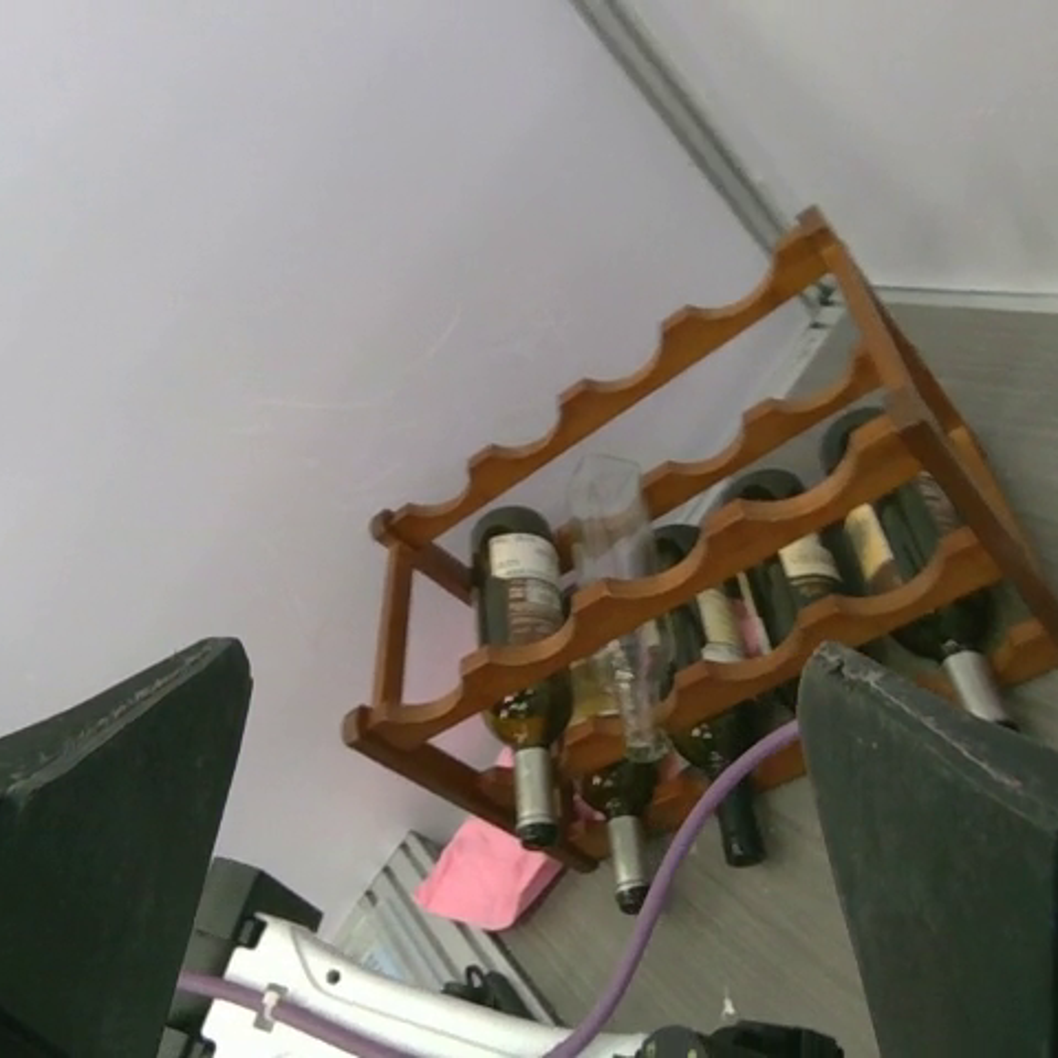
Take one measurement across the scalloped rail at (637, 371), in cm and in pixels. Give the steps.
Physical size: about 40.4 cm
Endpoints: (397, 539), (820, 245)
Apparent size = sqrt((820 - 397)^2 + (539 - 245)^2) = 515 px
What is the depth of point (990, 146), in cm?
72.7
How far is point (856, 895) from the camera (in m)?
0.123
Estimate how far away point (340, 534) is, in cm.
86.9
